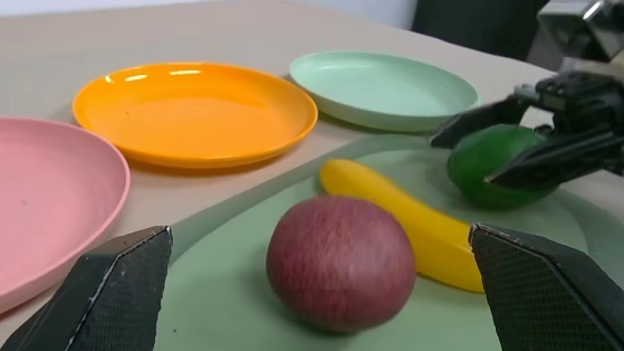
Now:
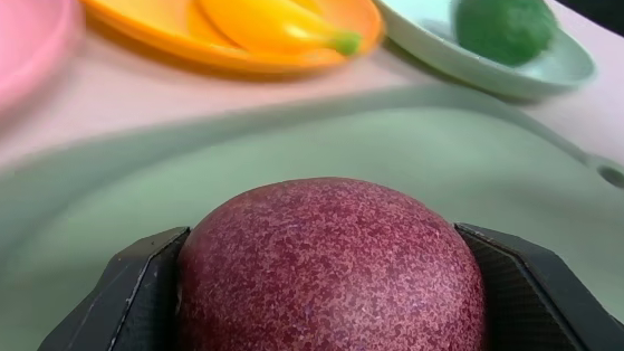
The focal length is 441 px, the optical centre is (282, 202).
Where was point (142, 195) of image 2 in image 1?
[199, 257]
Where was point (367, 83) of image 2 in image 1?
[319, 150]
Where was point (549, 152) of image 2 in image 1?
hidden
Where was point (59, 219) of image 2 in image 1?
hidden
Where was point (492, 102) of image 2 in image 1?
[412, 139]
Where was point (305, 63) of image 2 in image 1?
[273, 149]
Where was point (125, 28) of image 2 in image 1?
[149, 159]
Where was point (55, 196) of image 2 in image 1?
hidden
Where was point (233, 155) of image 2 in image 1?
[245, 221]
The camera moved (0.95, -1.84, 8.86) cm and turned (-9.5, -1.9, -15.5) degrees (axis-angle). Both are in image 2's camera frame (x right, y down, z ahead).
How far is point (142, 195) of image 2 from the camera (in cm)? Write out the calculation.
In image 1: (199, 257)
Lens distortion: small
Without the rotation = (199, 257) rotated by (9.5, 1.9, 15.5) degrees = (212, 162)
Parallax in x = 212 - 142 = 70 px
Pixels from centre = 212 - 282 = -70 px
Depth = (focal length * move right - pixels from centre * move ahead) / parallax = (441 * 0.95 - (-70) * 8.86) / 70 = (418.95 - (-620.2)) / 70 = 1039.15 / 70 = 14.8 cm
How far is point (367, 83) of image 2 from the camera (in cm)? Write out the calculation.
In image 1: (319, 150)
Lens distortion: small
Without the rotation = (319, 150) rotated by (9.5, 1.9, 15.5) degrees = (358, 89)
Parallax in x = 358 - 367 = -9 px, too small to triangulate
Depth ~ 26.2 cm
